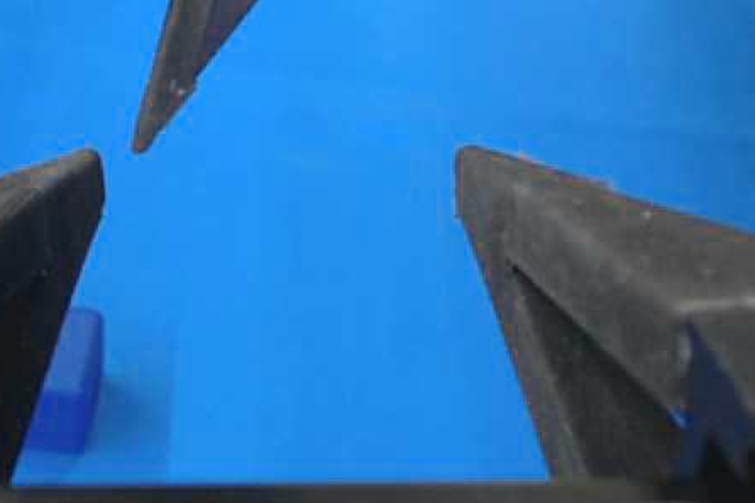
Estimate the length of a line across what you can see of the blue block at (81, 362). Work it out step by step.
Real size ≈ 5.2 cm
Edge pixels: (52, 451), (98, 314)
Size in pixels = √((98 − 52)² + (451 − 314)²) = 145 px
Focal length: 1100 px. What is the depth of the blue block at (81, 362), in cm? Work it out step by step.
Depth = focal length × real size ÷ size in pixels = 1100 × 5.2 ÷ 145 = 39.4 cm
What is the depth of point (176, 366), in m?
0.441
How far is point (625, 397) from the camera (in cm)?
11.9
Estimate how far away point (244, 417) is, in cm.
42.8
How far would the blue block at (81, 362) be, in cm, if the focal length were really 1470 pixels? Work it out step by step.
Depth = focal length × real size ÷ size in pixels = 1470 × 5.2 ÷ 145 = 52.7 cm
